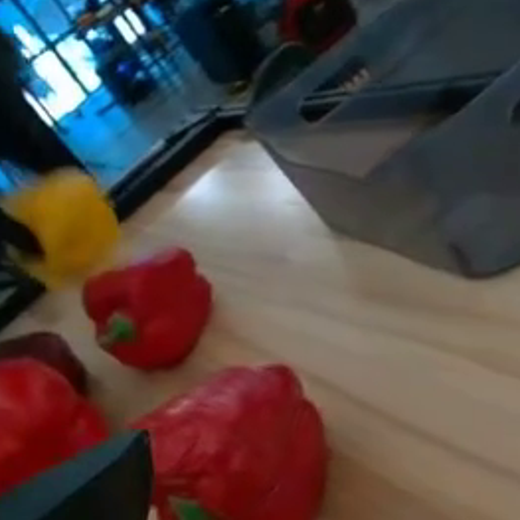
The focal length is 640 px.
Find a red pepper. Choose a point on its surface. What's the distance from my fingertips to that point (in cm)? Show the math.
Where the fingertips would meet: at (380, 457), depth ~ 10.9 cm
Red pepper: at (145, 299), depth ~ 37.8 cm
Forward = object depth - fingertip depth = 37.8 - 10.9 = 26.9 cm
Right of the fingertips ~ -11.2 cm
Down from the fingertips ~ -4.7 cm
Straight-line distance = sqrt(forward**2 + right**2 + down**2) = sqrt(26.9**2 + (-11.2)**2 + (-4.7)**2) = 29.5 cm
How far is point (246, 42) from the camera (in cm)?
428.5
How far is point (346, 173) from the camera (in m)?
0.33
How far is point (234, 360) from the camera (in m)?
0.37
